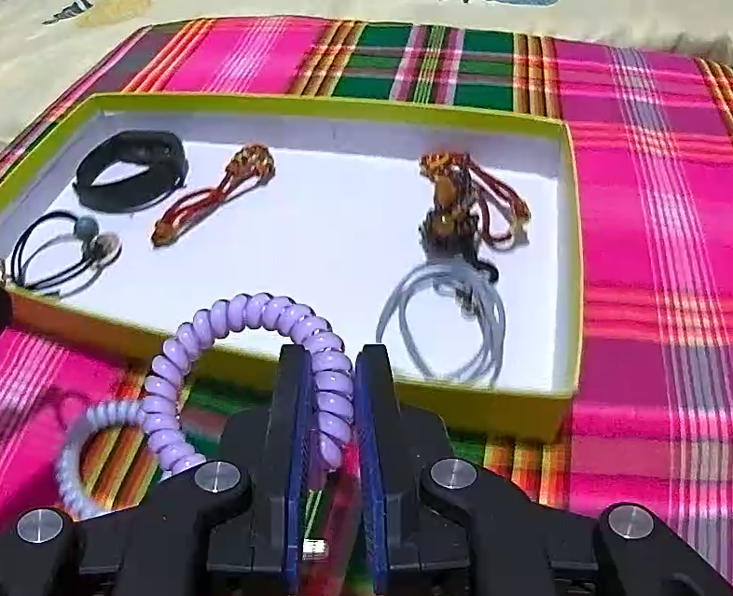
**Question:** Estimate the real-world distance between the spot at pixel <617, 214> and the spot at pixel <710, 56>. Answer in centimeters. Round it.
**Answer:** 47 centimeters

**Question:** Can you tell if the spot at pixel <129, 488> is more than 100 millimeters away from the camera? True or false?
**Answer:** True

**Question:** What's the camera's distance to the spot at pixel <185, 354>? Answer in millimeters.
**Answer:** 138 millimeters

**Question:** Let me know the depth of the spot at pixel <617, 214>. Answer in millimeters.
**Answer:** 263 millimeters

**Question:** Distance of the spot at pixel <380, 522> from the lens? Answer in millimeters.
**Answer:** 80 millimeters

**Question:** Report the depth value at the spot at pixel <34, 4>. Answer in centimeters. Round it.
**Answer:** 73 centimeters

